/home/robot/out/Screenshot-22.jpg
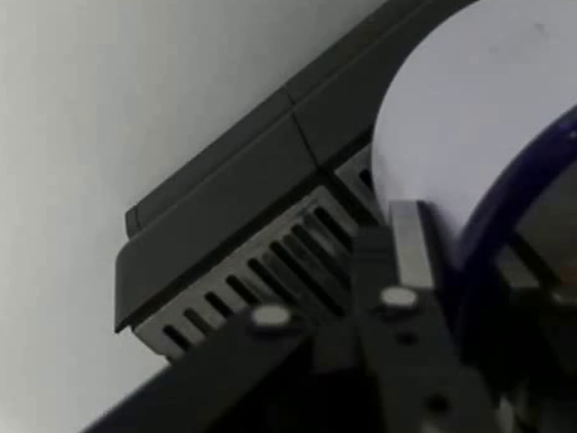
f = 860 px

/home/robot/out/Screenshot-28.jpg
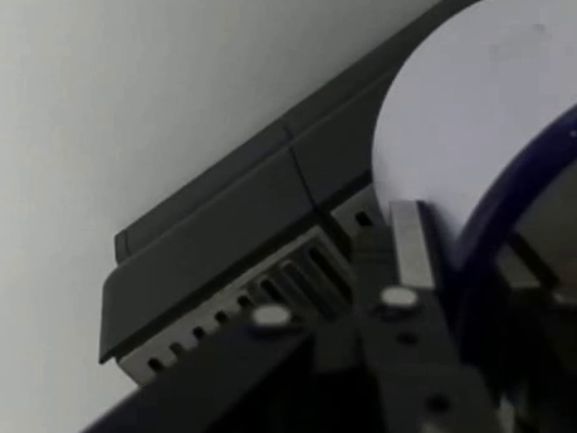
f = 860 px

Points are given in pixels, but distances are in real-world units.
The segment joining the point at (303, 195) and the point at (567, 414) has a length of 5 inches.
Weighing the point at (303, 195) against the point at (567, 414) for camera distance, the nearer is the point at (567, 414).
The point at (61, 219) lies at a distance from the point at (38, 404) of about 3 inches.
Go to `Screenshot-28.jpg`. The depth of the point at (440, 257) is 6 inches.
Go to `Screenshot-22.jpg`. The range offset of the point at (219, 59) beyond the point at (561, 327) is 6 inches.
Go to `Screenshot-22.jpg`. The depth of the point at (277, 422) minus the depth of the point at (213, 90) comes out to -7 inches.
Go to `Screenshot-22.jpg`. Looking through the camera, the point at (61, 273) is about 12 inches away.
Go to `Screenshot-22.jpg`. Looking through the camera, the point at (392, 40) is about 10 inches away.
